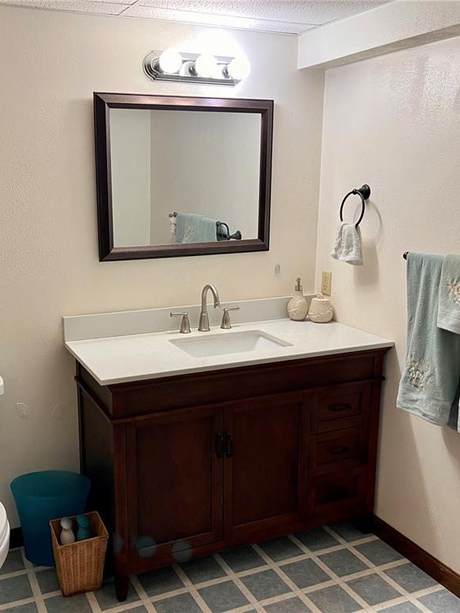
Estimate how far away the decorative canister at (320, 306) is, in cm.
293.6
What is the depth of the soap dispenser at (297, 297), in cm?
295.3
